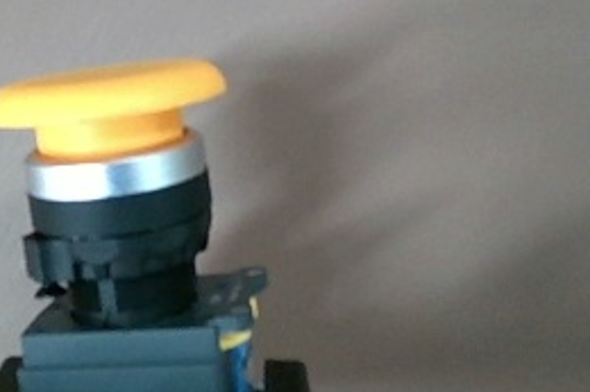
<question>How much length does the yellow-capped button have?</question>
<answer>3.2 centimeters</answer>
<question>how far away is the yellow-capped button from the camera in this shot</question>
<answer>13.0 centimeters</answer>
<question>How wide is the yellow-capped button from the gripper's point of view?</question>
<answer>1.4 centimeters</answer>
